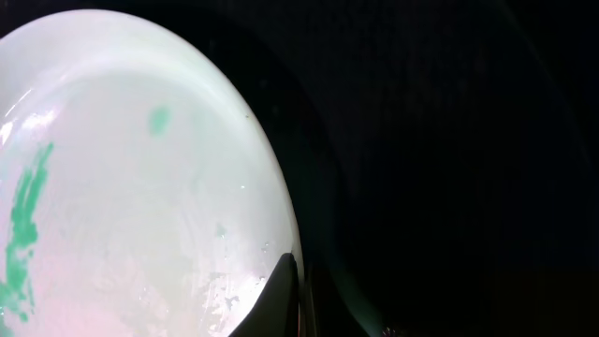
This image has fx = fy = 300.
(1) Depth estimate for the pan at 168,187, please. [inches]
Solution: Around 4.9 inches.
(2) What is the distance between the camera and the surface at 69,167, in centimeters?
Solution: Roughly 14.3 centimeters.
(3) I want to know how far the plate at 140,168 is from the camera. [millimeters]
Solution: About 130 millimeters from the camera.
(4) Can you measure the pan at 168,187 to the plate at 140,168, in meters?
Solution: About 0.017 meters apart.
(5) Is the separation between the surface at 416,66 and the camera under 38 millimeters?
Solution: No
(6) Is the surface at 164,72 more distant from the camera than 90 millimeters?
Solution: Yes
